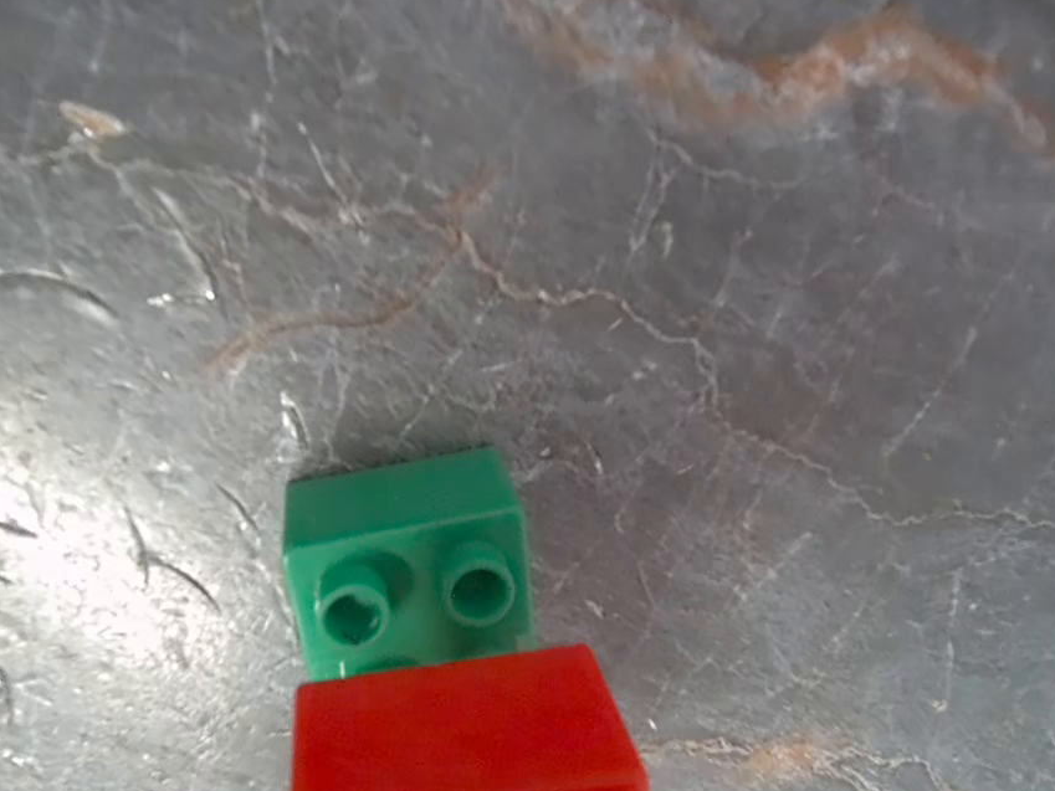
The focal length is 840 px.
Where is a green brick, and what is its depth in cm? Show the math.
Position in the image: (404, 543)
Edges: (287, 582), (524, 546)
Apparent size = √((524 - 287)² + (582 - 546)²) = 240 px
Real size ≈ 3.1 cm
Depth = focal length × real size / apparent size = 840 × 3.1 / 240 = 10.8 cm
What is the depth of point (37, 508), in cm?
11.7
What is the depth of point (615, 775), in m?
0.075
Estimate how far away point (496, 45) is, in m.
0.101
